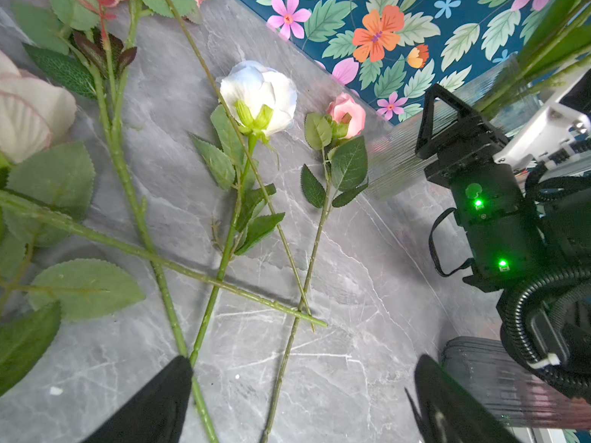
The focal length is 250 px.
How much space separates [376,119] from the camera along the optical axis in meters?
0.47

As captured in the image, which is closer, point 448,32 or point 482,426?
point 482,426

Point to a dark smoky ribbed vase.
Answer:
(475, 373)

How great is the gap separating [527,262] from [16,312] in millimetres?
343

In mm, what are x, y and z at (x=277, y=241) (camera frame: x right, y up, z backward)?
(-18, -19, -261)

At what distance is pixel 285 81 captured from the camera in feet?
0.80

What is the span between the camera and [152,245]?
0.628 feet

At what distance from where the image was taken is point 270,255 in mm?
251

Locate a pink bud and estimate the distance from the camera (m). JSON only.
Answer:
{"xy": [345, 109], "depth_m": 0.332}

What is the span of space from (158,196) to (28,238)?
7.7cm

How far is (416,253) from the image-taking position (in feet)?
1.37

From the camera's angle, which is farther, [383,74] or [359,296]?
[383,74]

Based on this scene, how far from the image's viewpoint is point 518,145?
0.21 meters

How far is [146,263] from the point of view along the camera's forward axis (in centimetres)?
18.9

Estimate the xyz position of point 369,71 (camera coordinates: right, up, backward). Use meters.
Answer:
(0.126, 0.238, -0.427)

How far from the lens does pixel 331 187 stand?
1.090 feet

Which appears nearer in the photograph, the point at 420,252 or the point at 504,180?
the point at 504,180

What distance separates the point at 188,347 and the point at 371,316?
212 mm

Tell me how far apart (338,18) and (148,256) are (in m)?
0.38
